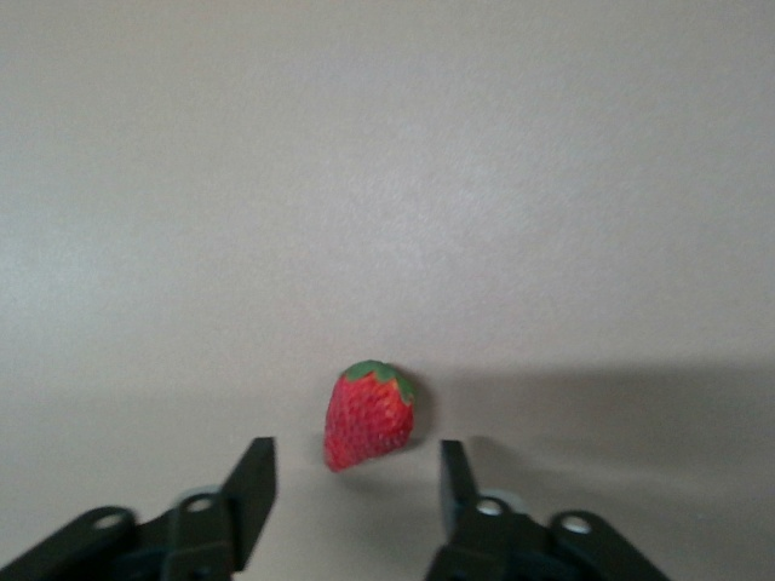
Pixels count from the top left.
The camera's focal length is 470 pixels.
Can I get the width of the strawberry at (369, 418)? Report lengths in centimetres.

~3.3 cm

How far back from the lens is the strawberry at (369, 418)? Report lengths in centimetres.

~16.4 cm

